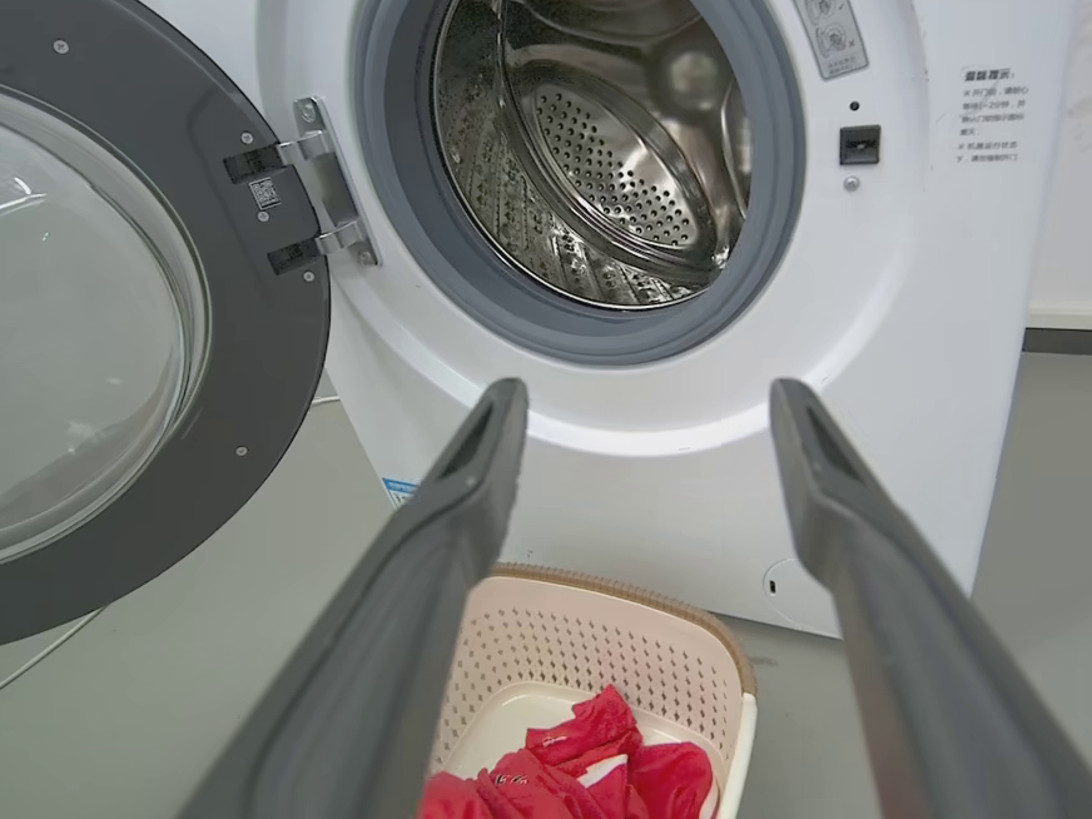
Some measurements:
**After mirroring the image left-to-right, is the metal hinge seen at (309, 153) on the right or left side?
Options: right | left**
right

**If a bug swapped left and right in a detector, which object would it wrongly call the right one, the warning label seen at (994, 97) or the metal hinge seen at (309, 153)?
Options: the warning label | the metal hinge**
the metal hinge

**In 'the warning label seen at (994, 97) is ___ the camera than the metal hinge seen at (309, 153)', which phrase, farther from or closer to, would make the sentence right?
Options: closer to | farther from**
closer to

